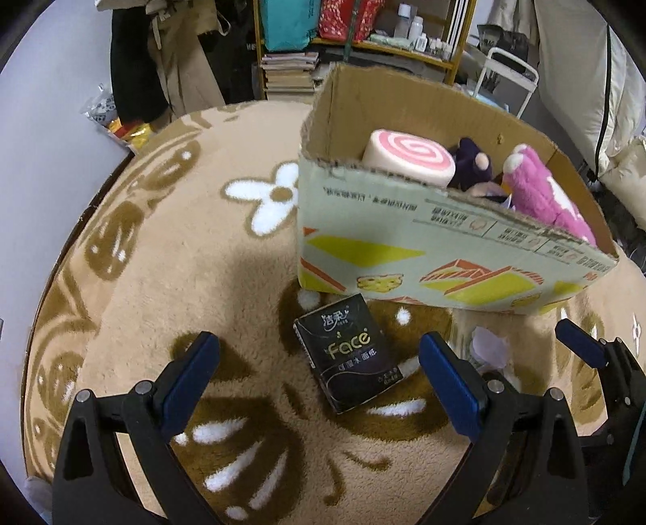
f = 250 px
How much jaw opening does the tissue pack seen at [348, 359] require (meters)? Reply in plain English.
I'd say 0.049 m.

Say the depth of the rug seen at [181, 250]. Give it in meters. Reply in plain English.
0.189 m or so.

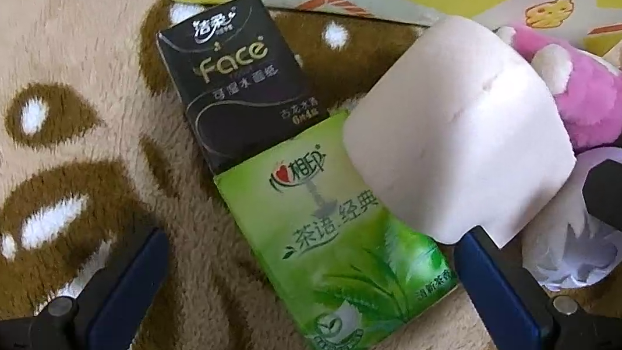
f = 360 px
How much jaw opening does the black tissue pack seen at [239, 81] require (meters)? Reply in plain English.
I'd say 0.045 m.

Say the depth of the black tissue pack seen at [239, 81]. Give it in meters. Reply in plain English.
0.128 m or so.

